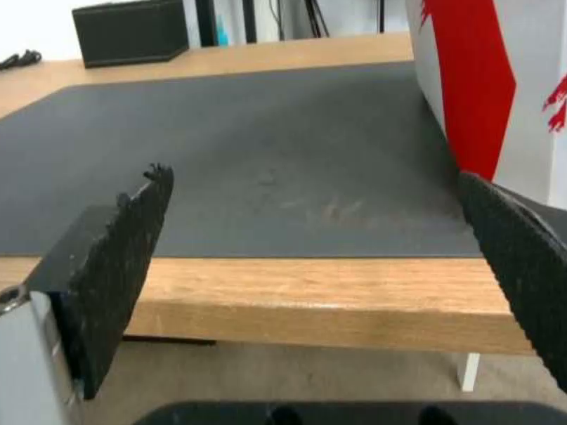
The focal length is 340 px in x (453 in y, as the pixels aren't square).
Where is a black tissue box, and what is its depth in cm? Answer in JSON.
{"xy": [136, 31], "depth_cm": 73.1}
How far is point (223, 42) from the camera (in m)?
1.08
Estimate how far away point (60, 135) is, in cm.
42.8
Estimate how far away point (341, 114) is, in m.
0.40
